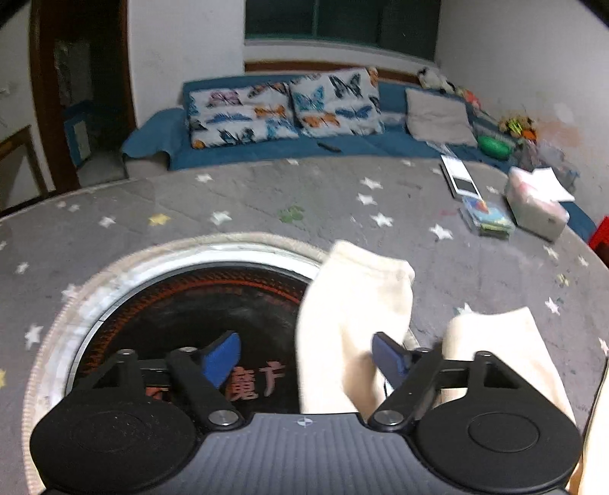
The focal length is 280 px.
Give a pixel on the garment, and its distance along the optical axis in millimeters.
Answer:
[354, 327], 185 millimeters

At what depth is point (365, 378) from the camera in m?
0.157

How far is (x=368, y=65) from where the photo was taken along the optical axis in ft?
6.616

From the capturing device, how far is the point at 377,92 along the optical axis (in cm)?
163.1

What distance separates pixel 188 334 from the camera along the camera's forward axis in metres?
0.192

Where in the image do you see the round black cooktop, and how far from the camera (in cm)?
(213, 304), 21.4 cm

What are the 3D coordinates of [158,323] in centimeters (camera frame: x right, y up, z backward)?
(-11.6, -4.3, -19.6)

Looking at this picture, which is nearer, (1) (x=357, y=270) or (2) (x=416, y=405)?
(2) (x=416, y=405)

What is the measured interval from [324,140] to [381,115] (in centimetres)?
64.0

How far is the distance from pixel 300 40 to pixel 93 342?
2.623 m

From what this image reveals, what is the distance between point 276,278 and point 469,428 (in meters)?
0.200

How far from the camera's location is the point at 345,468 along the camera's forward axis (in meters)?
0.044

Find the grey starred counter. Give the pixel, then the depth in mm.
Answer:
(266, 198), 331 mm

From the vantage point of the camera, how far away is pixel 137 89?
1.368 meters

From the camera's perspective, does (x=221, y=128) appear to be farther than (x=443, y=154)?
No

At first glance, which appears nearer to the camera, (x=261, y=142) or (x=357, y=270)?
(x=357, y=270)

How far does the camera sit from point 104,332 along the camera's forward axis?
0.182 metres

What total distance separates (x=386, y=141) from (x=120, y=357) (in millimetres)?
1845

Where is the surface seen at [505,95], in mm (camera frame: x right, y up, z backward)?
(1701, 1474, -1625)

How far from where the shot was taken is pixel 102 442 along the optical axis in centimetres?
4.0
